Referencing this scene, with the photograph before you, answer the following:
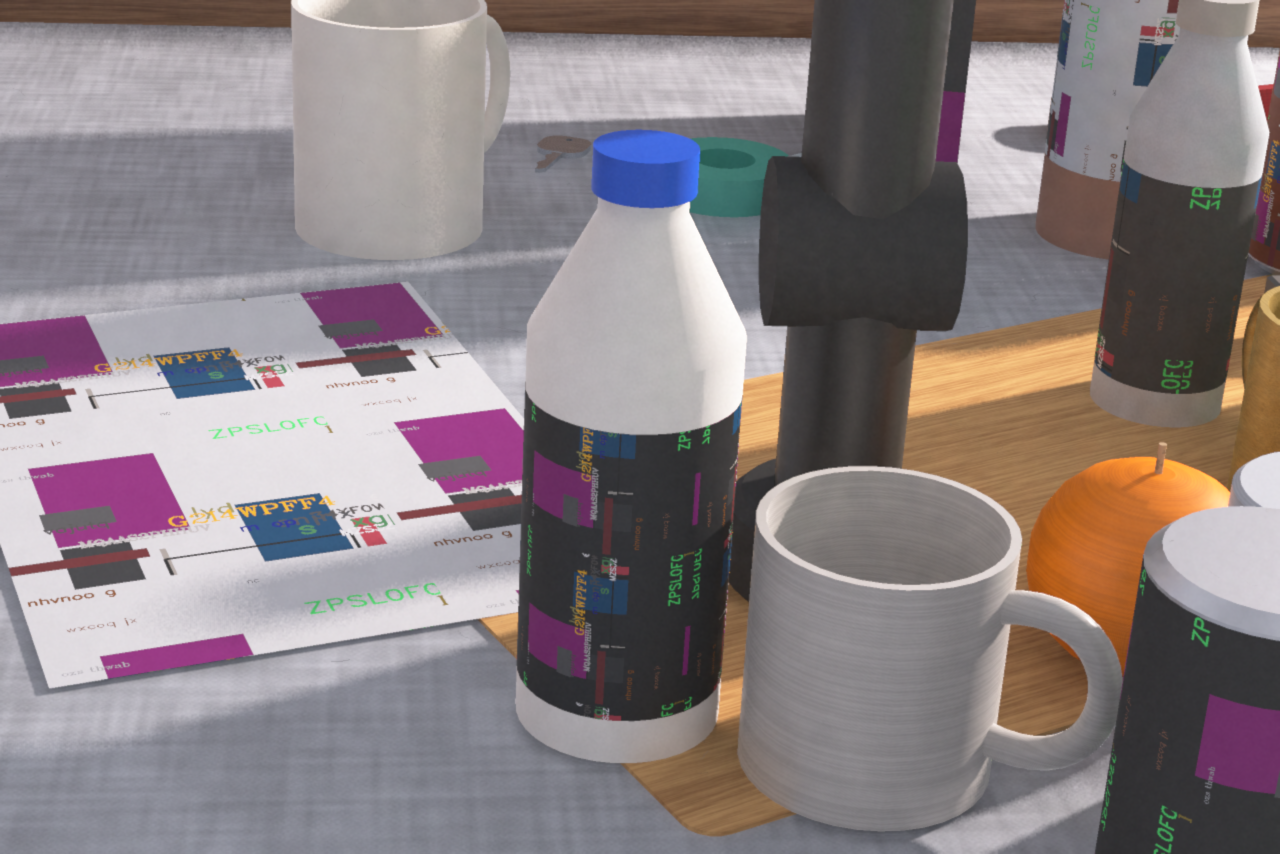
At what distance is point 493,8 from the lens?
141.7 cm

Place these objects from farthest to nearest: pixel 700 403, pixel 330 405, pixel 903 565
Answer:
pixel 330 405, pixel 903 565, pixel 700 403

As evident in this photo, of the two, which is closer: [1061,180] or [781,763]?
[781,763]

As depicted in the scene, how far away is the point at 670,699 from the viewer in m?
0.681

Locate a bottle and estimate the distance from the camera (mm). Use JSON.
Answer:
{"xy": [629, 470], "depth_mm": 644}

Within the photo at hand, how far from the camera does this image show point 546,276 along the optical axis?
1.051 meters

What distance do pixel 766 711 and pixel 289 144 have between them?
62.9 cm

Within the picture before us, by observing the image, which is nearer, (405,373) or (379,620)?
(379,620)

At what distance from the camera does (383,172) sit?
1041mm

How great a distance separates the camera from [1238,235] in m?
0.899

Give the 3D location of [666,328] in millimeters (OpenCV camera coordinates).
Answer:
(7, -27, 634)

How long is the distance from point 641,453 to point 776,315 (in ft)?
0.345

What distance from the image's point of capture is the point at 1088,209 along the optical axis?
3.615 ft

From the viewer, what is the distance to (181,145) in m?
1.194

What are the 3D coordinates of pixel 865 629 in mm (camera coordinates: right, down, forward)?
(63, 56, 634)

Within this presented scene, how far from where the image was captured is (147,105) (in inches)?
49.35

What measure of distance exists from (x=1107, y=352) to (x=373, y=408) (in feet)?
0.986

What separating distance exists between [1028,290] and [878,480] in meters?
0.393
